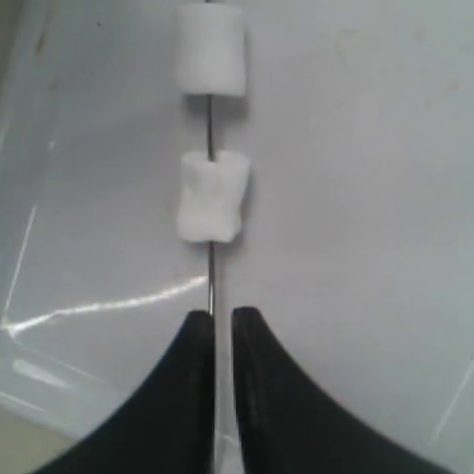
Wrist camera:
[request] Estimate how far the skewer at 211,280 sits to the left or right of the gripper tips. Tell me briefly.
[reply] Approximately 0.3 centimeters to the left.
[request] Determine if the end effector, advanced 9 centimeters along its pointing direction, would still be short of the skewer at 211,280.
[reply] No.
